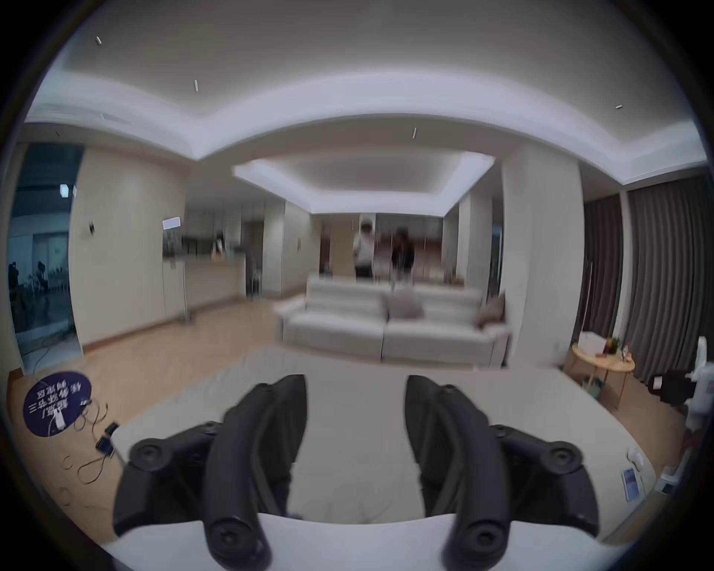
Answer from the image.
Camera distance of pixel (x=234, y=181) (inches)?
122

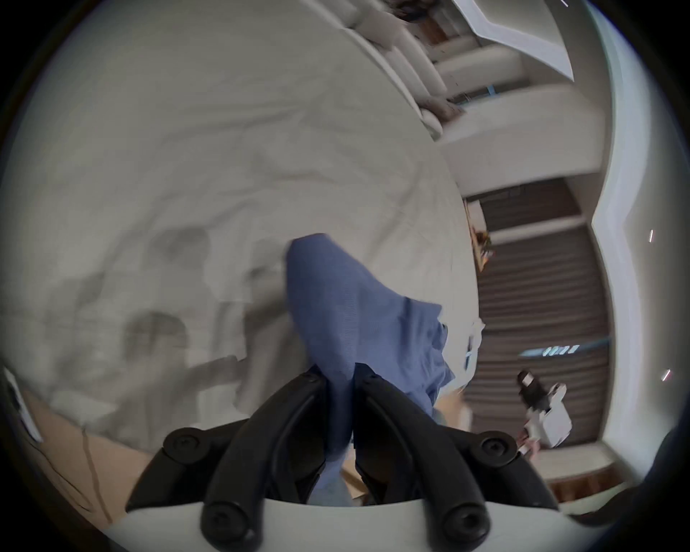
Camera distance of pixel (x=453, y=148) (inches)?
58

